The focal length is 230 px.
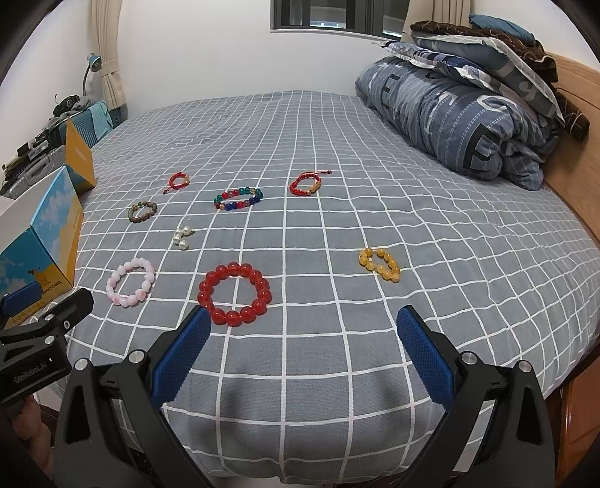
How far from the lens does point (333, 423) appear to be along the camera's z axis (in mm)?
125

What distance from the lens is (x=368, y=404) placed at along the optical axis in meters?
0.135

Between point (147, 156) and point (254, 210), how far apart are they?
0.538 m

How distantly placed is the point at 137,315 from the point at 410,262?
0.306 meters

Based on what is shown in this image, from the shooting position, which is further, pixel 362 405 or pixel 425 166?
pixel 425 166

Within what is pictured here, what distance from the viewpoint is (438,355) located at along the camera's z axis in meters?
0.068

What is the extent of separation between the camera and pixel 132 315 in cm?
17.8

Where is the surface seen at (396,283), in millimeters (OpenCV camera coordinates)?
(96, 41, 231)

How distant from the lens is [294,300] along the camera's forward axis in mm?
213

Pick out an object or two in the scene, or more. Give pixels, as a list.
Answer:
- red bead bracelet (234,294)
- yellow bead bracelet (379,264)

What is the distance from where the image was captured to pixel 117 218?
30.1 cm

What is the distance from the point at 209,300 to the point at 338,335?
0.405 feet

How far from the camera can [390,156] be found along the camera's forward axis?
53.6cm

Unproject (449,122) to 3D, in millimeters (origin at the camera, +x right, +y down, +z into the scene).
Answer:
(349, -299, 427)

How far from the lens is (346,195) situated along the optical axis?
35.8 cm

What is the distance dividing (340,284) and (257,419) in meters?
0.151

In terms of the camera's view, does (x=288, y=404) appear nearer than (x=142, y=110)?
Yes

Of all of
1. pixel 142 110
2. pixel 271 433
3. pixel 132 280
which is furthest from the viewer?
pixel 142 110
